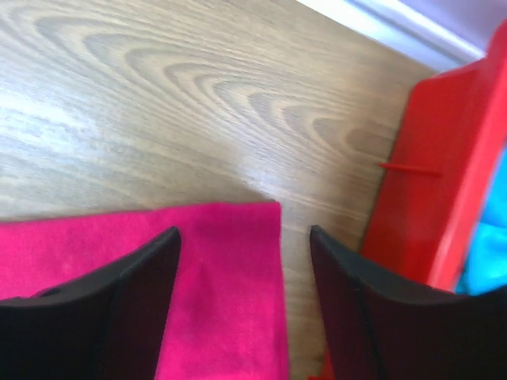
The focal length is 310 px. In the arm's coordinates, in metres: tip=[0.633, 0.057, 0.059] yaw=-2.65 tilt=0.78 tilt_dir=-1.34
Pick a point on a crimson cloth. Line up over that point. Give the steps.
Crimson cloth: at (226, 328)
Going straight down, the gripper lands at: (231, 218)
Offset right in the picture: about -0.005 m
Offset up in the picture: about -0.068 m
Picture right, in the arm's axes = (cos(yaw), sin(yaw)) = (cos(-2.65), sin(-2.65)) = (-0.882, -0.472)
Picture up, in the arm's axes = (-sin(yaw), cos(yaw)) = (0.472, -0.882)
Move = offset right * picture right + offset up * picture up = -0.005 * (-0.882, -0.472) + (-0.068) * (0.472, -0.882) = (-0.028, 0.062) m
Target = tip + move = (0.633, 0.057) + (-0.028, 0.062) = (0.605, 0.119) m
Distance to move = sqrt((-0.028)^2 + 0.062^2) = 0.068 m
Lined up to begin with (within 0.02 m)? 0.068 >= 0.02, so no
